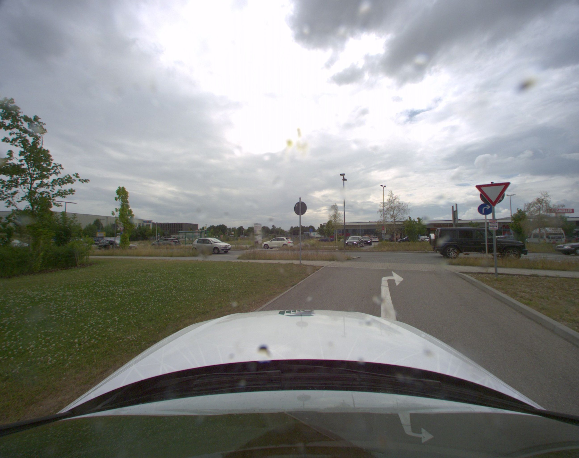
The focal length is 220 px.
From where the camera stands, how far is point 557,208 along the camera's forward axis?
23.7m

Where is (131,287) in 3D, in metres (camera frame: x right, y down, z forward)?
(-4.26, 1.53, 5.68)

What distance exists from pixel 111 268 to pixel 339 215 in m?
31.0

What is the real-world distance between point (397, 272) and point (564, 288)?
12.9 ft

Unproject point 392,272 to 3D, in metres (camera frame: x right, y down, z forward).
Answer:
(3.50, 1.57, 7.66)

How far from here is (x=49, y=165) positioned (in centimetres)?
950

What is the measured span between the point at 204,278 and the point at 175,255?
36.8ft

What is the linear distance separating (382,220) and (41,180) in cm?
3298

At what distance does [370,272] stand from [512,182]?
5095 mm

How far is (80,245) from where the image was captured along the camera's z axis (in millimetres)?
9793

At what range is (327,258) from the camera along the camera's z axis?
494 inches

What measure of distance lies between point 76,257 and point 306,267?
9967 millimetres

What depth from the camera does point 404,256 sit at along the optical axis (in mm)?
15170

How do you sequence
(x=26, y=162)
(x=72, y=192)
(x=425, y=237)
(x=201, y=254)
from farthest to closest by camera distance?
(x=201, y=254)
(x=425, y=237)
(x=72, y=192)
(x=26, y=162)

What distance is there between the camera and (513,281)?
6.18m

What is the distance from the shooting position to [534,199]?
26.2 metres

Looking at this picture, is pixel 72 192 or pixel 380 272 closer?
pixel 380 272

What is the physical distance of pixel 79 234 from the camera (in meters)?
10.9

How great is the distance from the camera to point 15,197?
8.76m

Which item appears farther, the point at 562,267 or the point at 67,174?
the point at 67,174

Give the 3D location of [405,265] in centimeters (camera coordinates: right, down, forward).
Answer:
(517, 171, 997)

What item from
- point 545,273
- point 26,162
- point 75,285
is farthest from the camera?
point 26,162

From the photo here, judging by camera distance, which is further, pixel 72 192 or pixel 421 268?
pixel 72 192
